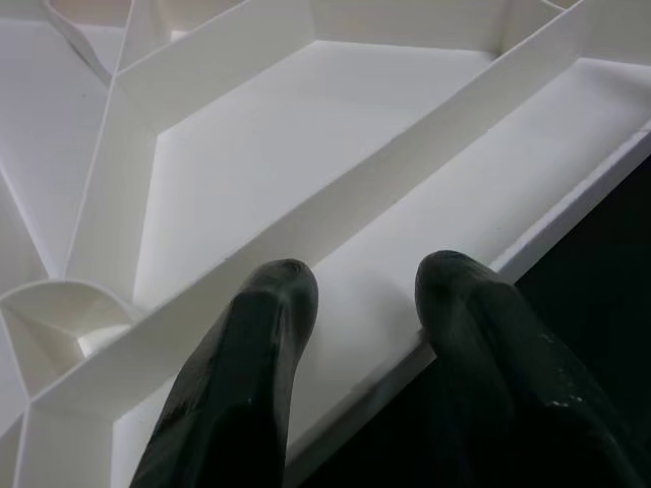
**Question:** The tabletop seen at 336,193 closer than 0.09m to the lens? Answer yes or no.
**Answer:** No

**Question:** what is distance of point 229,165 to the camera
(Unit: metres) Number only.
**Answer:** 0.194

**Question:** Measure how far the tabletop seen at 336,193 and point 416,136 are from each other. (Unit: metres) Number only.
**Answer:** 0.036

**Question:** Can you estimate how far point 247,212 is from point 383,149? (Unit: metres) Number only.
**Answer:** 0.066

